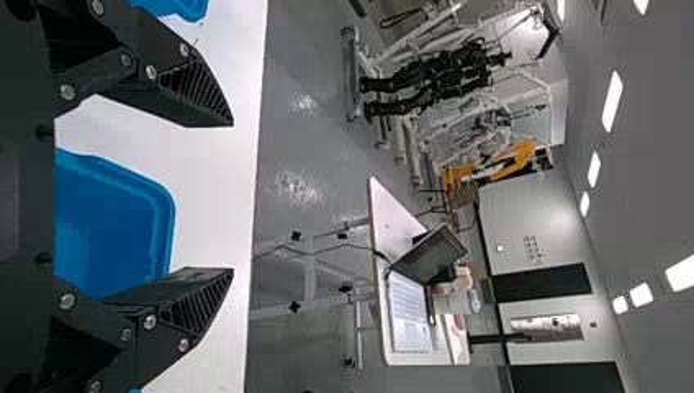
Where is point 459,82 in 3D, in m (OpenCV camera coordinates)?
(0.939, -0.989, 3.125)

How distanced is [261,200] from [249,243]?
52.64 inches

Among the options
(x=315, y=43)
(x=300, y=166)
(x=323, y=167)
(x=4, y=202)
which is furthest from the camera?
(x=315, y=43)

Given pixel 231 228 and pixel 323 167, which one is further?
pixel 323 167

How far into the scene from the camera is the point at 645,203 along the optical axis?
15.440 feet

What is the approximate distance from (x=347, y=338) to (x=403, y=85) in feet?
6.922

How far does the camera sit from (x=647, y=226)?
4.864 meters

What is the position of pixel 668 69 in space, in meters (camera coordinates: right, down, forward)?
(3.020, -1.198, 3.377)

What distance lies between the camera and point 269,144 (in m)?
1.984

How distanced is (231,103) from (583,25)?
6196 millimetres

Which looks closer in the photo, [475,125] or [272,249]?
[272,249]

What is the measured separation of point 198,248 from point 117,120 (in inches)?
6.52

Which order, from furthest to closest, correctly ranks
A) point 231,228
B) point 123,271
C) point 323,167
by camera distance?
point 323,167 > point 231,228 > point 123,271

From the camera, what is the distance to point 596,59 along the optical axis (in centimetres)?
501.9

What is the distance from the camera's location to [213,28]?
0.543 m

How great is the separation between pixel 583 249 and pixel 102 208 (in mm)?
9603

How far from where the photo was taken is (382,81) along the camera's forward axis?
3.174 metres

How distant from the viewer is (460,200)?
4.532m

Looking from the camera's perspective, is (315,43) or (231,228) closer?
(231,228)

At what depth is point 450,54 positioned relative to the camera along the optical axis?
289.5 cm

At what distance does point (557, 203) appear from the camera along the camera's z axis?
27.469 feet

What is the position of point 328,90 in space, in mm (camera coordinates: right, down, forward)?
(-194, -829, 2832)

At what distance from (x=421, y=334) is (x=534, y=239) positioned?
330.06 inches
